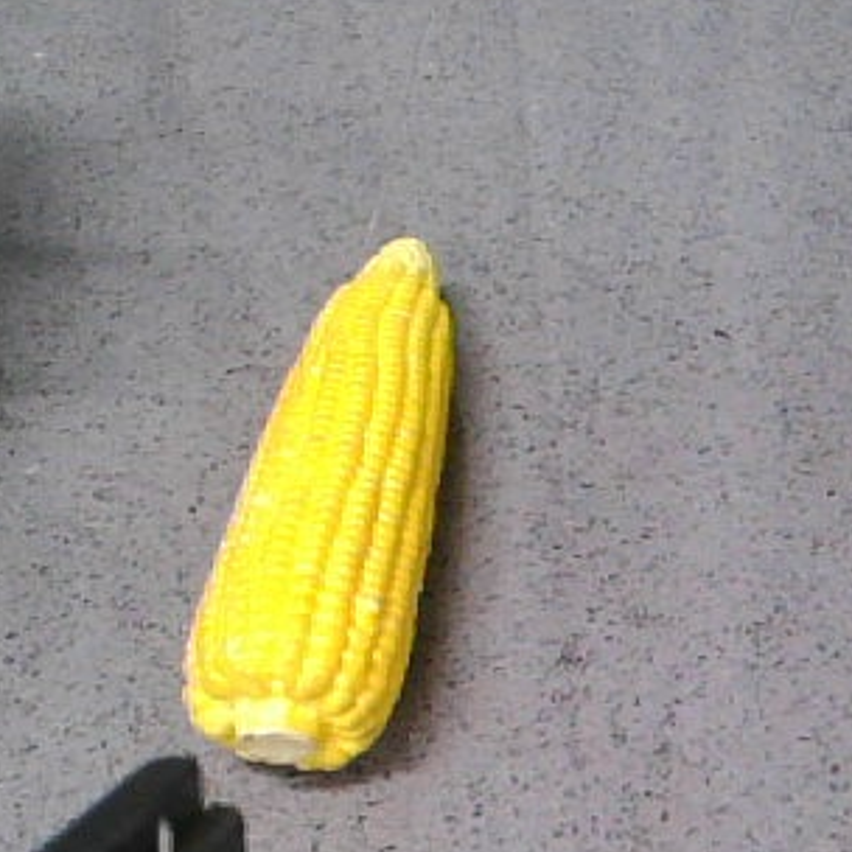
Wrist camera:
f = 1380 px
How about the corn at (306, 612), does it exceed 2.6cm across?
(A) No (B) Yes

(B) Yes

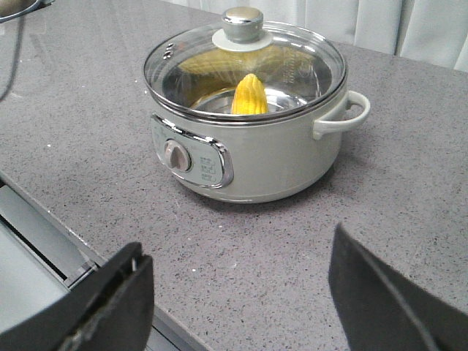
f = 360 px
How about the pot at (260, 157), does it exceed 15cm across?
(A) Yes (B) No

(A) Yes

